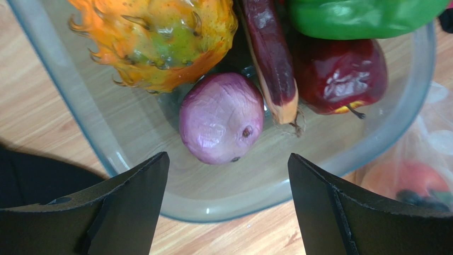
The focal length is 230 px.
Report the depth value at the spiky orange fruit. Measure in millimetres.
115 millimeters
left or right of the gripper, the green pepper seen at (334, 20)?
Right
Is the spiky orange fruit right of the gripper or left of it?
Left
Camera-to-green pepper range (millimetres)?
132 millimeters
